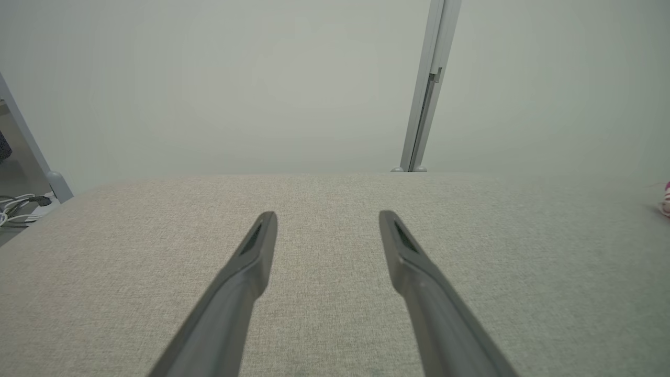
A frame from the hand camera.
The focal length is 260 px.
How far does the camera sit from the spot at (374,83) in centimetres?
Answer:
60.6
Find the distance between the spot at (60,168) and the camera. In centimetres, please.
Answer:
64.6
Find the distance between the spot at (408,275) and the camera. In centimetres, please.
Answer:
7.5
How far back from the lens is the spot at (488,253) in centimetres?
Answer:
25.7
Need depth of the spot at (338,208) from the camera. In centimetres, please.
Answer:
32.4
Give me the depth of the spot at (339,156). In centimetres, please.
Answer:
69.5
Give the depth of the spot at (499,203) relative to the camera. In centimetres, please.
Answer:
34.2
